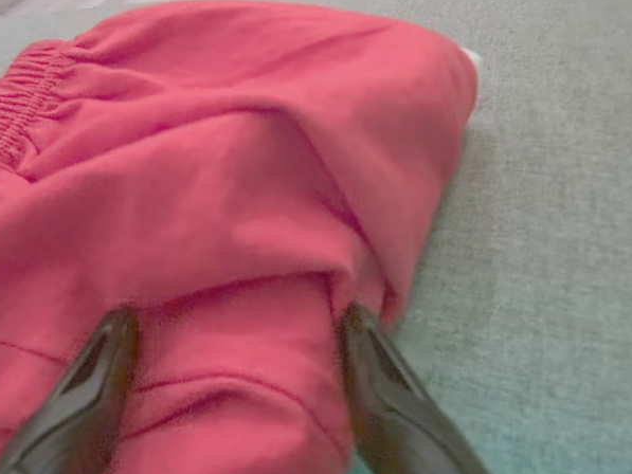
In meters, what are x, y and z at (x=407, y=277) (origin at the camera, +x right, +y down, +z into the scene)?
(0.019, 0.009, 0.116)

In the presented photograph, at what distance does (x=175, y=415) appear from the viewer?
3.39 inches

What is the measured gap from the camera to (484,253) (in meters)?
0.14

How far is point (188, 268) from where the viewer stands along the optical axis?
0.312ft

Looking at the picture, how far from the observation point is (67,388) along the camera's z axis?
0.257ft

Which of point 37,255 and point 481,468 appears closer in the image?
point 481,468

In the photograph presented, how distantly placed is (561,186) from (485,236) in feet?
0.09

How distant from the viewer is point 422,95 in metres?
0.13

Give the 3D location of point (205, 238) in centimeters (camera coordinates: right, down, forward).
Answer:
(-2.0, 0.0, 9.5)

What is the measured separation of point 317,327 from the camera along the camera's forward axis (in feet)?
0.32

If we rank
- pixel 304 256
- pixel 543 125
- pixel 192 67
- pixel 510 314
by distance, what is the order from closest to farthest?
pixel 304 256 → pixel 510 314 → pixel 192 67 → pixel 543 125

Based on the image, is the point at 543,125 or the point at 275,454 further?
the point at 543,125

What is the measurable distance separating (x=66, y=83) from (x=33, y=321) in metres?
0.08

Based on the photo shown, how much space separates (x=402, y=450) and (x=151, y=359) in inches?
1.86

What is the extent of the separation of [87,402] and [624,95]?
0.18 m

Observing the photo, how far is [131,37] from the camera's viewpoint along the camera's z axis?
0.15 m

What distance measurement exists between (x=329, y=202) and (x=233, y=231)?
0.02 m

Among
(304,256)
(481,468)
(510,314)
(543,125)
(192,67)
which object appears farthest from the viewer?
(543,125)

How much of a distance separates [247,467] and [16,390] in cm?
4.9

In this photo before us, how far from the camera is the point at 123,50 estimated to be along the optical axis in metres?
0.15

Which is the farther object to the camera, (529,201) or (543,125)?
(543,125)

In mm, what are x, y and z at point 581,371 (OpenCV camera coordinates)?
(53, 27, 112)

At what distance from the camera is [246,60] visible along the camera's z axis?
0.14 meters
